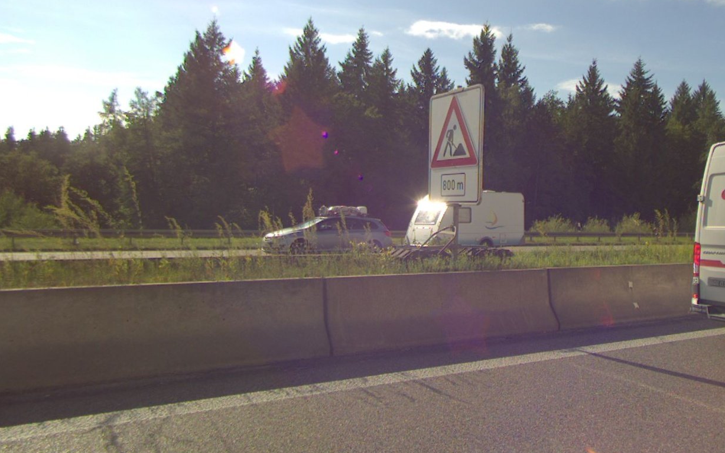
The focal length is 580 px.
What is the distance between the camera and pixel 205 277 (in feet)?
20.1

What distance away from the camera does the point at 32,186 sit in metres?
55.7

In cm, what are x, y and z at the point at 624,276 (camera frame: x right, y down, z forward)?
(421, 77, 912)

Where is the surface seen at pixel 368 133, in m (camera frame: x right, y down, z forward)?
(0.86, -11.19, 72.35)

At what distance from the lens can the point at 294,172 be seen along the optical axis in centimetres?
6296

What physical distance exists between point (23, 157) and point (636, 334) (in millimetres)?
62610

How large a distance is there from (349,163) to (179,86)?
21722 mm

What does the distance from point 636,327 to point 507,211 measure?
1570cm

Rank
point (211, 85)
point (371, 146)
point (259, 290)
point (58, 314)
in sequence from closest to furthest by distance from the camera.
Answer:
point (58, 314) < point (259, 290) < point (211, 85) < point (371, 146)

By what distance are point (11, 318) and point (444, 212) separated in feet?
64.6

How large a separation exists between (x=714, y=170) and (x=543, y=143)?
75.3 metres

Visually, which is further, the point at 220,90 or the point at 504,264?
the point at 220,90

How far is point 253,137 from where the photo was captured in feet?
206

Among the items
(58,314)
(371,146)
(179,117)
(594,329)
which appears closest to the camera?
(58,314)

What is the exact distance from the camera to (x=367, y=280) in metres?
6.96

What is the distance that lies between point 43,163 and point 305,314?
6012 centimetres

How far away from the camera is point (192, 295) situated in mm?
6033

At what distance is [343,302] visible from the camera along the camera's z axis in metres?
6.74

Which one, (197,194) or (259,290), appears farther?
(197,194)

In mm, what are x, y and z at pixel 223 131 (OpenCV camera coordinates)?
(-14705, -9715, 62859)

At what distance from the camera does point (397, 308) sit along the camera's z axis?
23.4 ft

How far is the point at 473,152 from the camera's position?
8.06 metres

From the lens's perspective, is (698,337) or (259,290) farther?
(698,337)
